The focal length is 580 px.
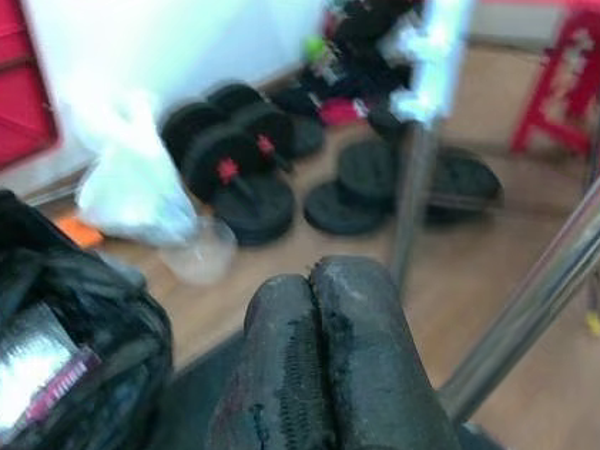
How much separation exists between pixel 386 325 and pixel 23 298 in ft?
2.879

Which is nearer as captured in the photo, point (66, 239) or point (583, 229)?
point (583, 229)

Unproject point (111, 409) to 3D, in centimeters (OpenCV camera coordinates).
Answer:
(-25.6, 25.3, 79.4)

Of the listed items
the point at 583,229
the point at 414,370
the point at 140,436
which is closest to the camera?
the point at 414,370

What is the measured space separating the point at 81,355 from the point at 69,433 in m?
0.129

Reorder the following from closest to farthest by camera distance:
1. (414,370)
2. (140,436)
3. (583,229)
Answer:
(414,370)
(583,229)
(140,436)

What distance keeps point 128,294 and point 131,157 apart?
41.2 centimetres

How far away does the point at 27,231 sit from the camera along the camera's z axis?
3.007ft

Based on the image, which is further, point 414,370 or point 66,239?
point 66,239

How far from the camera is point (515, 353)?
23.6 cm

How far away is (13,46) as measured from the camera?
1.037m

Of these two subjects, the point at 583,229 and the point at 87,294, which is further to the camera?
the point at 87,294

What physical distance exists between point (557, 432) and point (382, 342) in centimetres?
104.8

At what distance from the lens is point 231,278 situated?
1.176 meters

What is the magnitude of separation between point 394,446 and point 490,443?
987 millimetres

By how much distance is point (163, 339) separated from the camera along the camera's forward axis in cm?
83.1

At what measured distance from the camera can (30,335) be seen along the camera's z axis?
0.870 metres

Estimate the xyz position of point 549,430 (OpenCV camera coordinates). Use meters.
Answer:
(0.416, 0.342, 0.979)

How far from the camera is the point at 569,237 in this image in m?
0.201

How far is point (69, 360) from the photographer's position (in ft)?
2.789

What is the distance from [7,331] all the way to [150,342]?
223 millimetres

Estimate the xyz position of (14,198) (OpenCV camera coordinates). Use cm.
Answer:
(-45.6, -4.2, 90.7)

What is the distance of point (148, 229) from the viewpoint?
1196 mm
